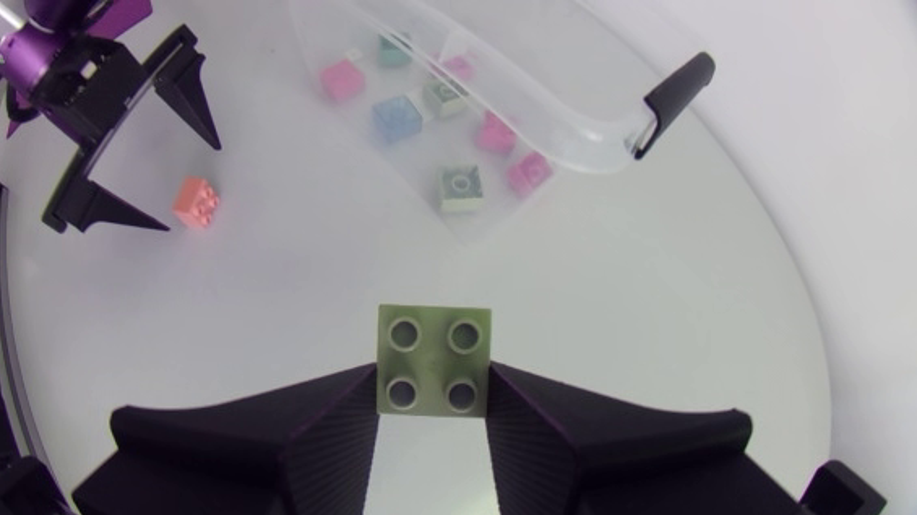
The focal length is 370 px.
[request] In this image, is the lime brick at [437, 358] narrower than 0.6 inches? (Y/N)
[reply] N
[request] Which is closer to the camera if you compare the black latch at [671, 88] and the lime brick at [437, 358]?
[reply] The lime brick
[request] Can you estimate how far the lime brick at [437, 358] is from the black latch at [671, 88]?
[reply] 0.14 meters
